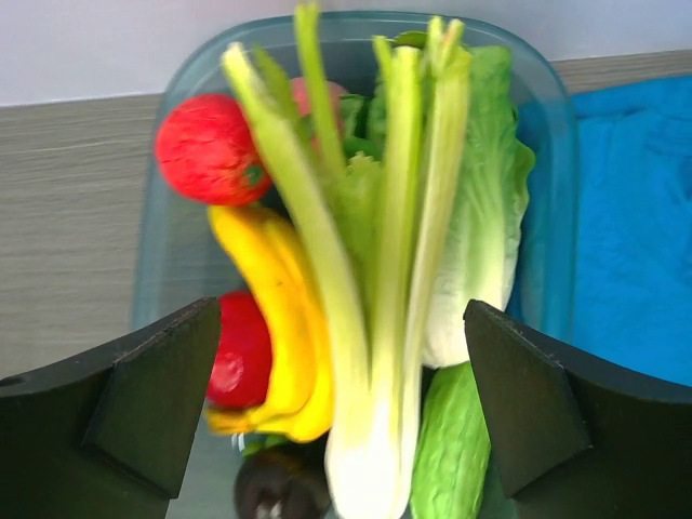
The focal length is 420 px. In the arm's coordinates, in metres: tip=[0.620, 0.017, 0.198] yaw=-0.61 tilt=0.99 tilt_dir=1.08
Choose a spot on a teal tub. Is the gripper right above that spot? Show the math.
Teal tub: at (549, 184)
Where the gripper would land: (359, 308)
Offset right in the image ≈ 0.101 m
Offset up in the image ≈ 0.070 m
Image right, in the arm's axes = (cos(yaw), sin(yaw)) = (cos(-0.61), sin(-0.61)) = (0.820, -0.573)
Image up, in the arm's axes = (-sin(yaw), cos(yaw)) = (0.573, 0.820)
Move = offset right × image right + offset up × image up = 0.101 × (0.820, -0.573) + 0.070 × (0.573, 0.820) = (0.123, 0.000) m
New position = tip + move = (0.620, 0.017) + (0.123, 0.000) = (0.743, 0.017) m
Distance to move = √(0.123² + 0.000²) = 0.123 m
Lined up (within 0.02 m)? 0.123 ≥ 0.02, so no
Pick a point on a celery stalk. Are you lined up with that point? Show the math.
Celery stalk: at (402, 184)
Where the gripper would land: (359, 308)
Offset right in the image ≈ 0.021 m
Offset up in the image ≈ 0.054 m
Image right, in the arm's axes = (cos(yaw), sin(yaw)) = (cos(-0.61), sin(-0.61)) = (0.820, -0.573)
Image up, in the arm's axes = (-sin(yaw), cos(yaw)) = (0.573, 0.820)
Move = offset right × image right + offset up × image up = 0.021 × (0.820, -0.573) + 0.054 × (0.573, 0.820) = (0.048, 0.032) m
New position = tip + move = (0.620, 0.017) + (0.048, 0.032) = (0.668, 0.049) m
Distance to move = √(0.048² + 0.032²) = 0.058 m
Lined up (within 0.02 m)? 0.058 ≥ 0.02, so no
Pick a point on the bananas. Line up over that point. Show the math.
Bananas: at (270, 303)
Where the gripper would land: (359, 308)
Offset right in the image ≈ -0.056 m
Offset up in the image ≈ 0.002 m
Image right, in the arm's axes = (cos(yaw), sin(yaw)) = (cos(-0.61), sin(-0.61)) = (0.820, -0.573)
Image up, in the arm's axes = (-sin(yaw), cos(yaw)) = (0.573, 0.820)
Move = offset right × image right + offset up × image up = -0.056 × (0.820, -0.573) + 0.002 × (0.573, 0.820) = (-0.045, 0.034) m
New position = tip + move = (0.620, 0.017) + (-0.045, 0.034) = (0.575, 0.051) m
Distance to move = √((-0.045)² + 0.034²) = 0.056 m
Lined up already (within 0.02 m)? 0.056 ≥ 0.02, so no
